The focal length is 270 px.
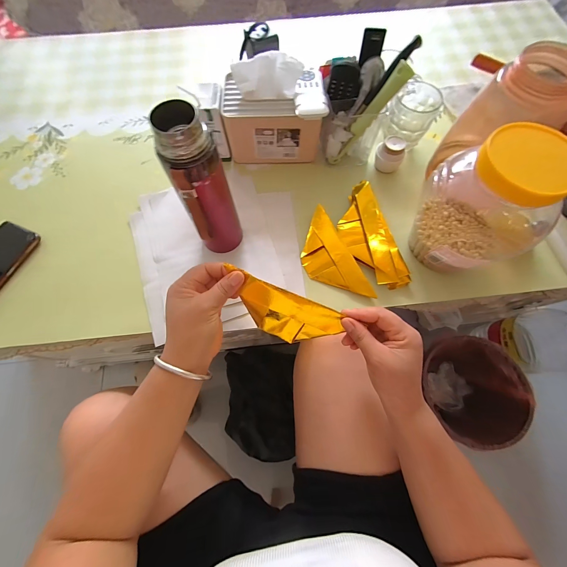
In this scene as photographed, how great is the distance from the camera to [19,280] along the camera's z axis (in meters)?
0.441

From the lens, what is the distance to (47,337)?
470mm

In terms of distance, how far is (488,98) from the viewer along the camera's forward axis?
348mm

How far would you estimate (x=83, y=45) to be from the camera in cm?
67.4

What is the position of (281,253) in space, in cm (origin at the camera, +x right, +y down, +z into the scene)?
(-0.3, -5.0, 44.2)

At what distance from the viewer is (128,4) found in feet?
3.024

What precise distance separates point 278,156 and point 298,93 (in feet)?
0.339

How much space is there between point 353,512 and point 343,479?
0.036m

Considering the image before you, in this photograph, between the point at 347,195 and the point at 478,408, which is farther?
the point at 478,408

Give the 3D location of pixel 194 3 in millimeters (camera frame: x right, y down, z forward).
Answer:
(-307, -967, 930)

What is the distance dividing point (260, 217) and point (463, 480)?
17.46 inches

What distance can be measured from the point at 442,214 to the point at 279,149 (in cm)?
29.5

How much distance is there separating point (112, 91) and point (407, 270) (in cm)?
70.2

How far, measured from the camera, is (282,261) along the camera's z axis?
43.5 centimetres

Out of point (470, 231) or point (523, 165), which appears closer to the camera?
point (523, 165)

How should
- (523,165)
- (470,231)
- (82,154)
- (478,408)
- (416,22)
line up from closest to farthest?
(523,165), (470,231), (82,154), (478,408), (416,22)

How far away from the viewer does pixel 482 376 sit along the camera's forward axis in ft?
2.090

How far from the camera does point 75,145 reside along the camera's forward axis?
1.780 ft

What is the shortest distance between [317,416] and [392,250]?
282mm

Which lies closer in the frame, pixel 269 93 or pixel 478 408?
pixel 269 93

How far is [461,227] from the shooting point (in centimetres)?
40.3

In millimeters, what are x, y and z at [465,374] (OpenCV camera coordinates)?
(454, 226, 670)

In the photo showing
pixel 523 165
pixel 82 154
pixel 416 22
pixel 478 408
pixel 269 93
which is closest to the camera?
pixel 523 165
